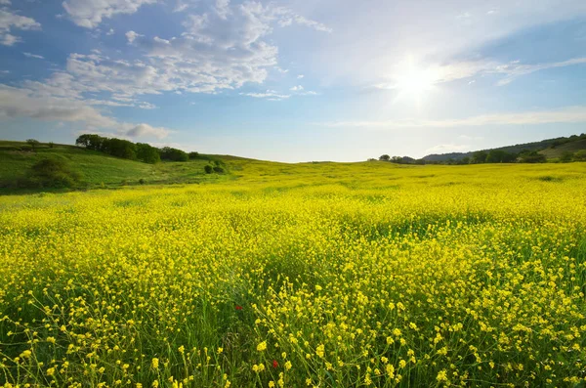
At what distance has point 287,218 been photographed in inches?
366

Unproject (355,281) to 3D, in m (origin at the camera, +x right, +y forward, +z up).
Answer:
(0.87, 4.12, -1.21)

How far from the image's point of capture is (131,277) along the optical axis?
4445 mm

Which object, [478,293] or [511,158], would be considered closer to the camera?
[478,293]

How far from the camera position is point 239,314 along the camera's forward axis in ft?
13.3

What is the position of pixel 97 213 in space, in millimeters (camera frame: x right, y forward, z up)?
(-7834, 11938, -781)

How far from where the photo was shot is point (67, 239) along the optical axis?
690 cm

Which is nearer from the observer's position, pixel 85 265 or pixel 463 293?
pixel 463 293

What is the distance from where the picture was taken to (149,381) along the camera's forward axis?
296 cm

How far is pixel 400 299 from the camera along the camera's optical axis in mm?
3766

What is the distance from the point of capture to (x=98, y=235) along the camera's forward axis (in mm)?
7945

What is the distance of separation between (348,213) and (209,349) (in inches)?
262

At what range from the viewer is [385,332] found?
3.17m

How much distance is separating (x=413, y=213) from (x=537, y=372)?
6373mm

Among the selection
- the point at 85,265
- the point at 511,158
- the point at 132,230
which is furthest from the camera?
the point at 511,158

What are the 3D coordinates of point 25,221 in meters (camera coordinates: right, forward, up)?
(-9.65, 10.78, -0.99)

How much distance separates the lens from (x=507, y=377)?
2.81m

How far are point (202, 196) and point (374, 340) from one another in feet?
52.8

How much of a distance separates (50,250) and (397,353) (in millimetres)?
6777

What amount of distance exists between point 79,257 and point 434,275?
5.95 m

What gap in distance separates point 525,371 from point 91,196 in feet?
82.4

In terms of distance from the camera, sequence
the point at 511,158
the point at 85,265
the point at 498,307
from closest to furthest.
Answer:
the point at 498,307 → the point at 85,265 → the point at 511,158

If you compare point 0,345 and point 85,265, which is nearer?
point 0,345
